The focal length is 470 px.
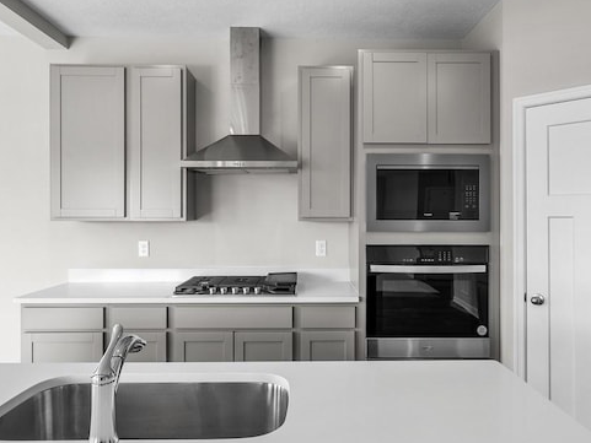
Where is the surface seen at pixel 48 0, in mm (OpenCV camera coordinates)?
(-1430, -1282, 2798)

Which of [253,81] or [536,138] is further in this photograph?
[253,81]

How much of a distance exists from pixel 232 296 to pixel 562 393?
1.88 meters

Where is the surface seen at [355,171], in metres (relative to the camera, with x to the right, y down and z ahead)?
(0.39, -0.32, 3.03)

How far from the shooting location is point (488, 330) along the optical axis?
2762 millimetres

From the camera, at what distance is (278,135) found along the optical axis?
11.1 ft

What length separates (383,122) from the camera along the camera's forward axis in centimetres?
281

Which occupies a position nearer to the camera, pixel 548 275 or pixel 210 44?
pixel 548 275

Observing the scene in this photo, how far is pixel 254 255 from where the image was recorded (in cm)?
341

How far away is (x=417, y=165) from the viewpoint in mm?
2791

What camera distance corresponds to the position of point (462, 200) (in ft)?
9.11

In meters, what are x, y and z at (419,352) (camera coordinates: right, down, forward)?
(0.73, 0.78, 2.78)

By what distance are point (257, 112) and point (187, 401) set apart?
219cm

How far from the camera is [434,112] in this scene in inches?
110

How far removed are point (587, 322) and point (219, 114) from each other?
2602 millimetres

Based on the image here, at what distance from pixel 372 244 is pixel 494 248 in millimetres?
711

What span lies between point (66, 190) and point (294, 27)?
5.99 ft

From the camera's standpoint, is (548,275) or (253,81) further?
(253,81)

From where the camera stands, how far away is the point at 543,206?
8.30 ft

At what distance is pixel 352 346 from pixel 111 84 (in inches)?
87.4

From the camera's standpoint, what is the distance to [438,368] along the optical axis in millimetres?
1456
